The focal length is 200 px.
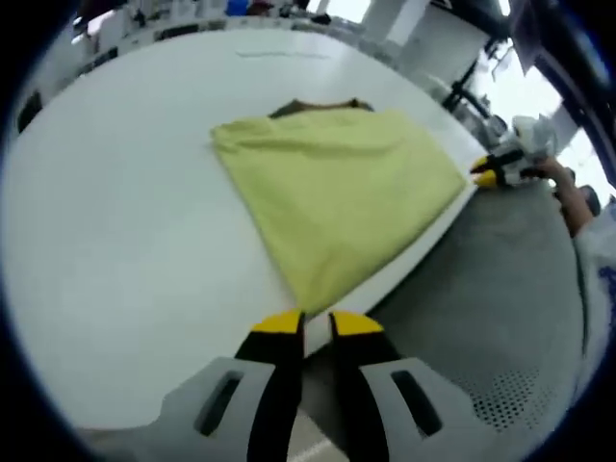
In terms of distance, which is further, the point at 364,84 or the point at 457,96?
the point at 457,96

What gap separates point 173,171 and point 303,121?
0.546ft

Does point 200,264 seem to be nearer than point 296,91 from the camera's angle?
Yes

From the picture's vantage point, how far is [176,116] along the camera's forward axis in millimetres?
194

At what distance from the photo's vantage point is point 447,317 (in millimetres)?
172

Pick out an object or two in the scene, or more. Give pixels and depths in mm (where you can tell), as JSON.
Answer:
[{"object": "yellow-green garment", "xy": [342, 188], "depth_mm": 193}, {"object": "brown template", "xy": [318, 107], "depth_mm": 270}, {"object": "white table", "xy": [115, 241]}]

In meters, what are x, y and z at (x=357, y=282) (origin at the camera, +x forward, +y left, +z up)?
(0.157, -0.034, -0.044)

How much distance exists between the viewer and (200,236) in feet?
0.461

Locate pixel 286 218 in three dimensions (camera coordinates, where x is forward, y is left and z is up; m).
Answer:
(0.164, 0.023, 0.007)

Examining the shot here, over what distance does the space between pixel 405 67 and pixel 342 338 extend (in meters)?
4.320

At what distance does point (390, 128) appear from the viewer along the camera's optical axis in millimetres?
287

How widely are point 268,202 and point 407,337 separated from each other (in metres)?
0.172

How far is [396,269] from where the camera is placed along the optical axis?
6.89 inches

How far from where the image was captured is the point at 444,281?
0.196 m

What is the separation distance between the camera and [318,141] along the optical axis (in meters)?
0.208

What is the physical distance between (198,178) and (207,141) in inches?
2.22

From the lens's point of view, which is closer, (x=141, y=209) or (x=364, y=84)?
(x=141, y=209)

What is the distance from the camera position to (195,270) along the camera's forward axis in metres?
0.128
